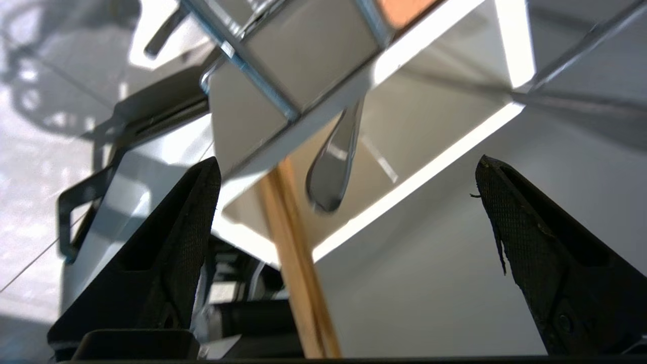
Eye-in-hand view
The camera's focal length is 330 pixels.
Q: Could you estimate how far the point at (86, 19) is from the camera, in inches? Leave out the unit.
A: 21.9
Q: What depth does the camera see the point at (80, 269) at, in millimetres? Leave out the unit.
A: 564
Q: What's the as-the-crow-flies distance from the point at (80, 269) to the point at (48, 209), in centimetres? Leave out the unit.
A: 26.5
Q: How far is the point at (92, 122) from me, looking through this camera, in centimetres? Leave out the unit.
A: 64.4
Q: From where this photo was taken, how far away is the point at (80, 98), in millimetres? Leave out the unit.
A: 616
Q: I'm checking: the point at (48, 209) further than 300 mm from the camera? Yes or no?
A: Yes.
